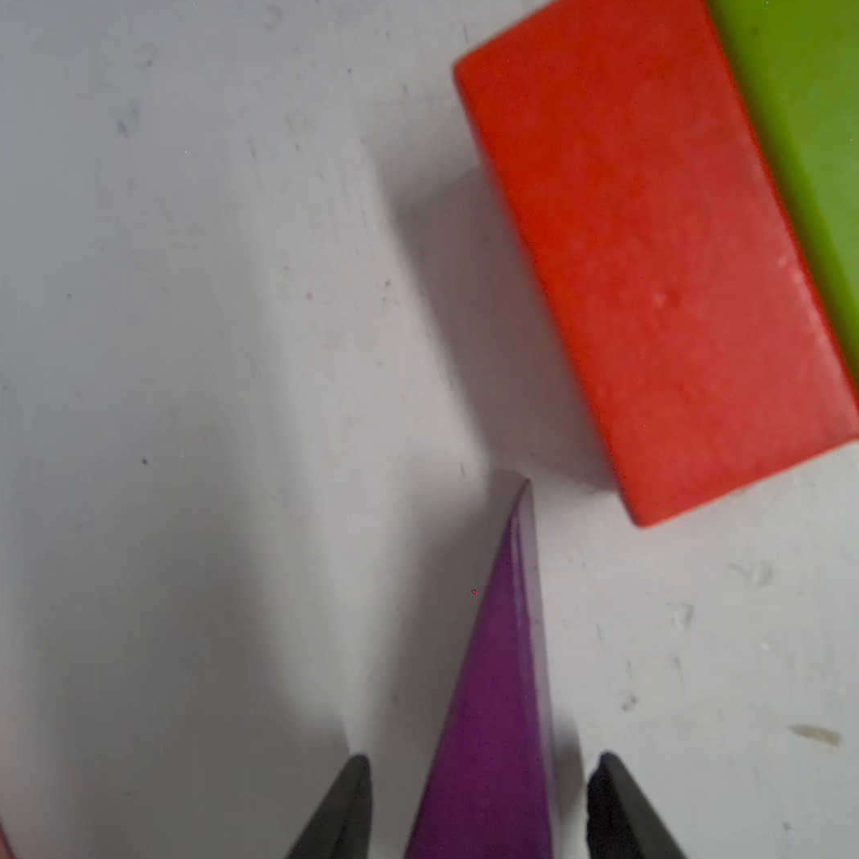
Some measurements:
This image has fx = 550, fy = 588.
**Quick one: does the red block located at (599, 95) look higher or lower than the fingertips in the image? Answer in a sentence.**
The red block located at (599, 95) is higher in the image.

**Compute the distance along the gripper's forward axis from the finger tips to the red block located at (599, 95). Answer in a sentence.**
The approach depth from the fingertips to the red block located at (599, 95) is about 1.3 cm.

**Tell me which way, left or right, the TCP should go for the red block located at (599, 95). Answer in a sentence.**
To grasp the red block located at (599, 95), the jaws have to slide right.

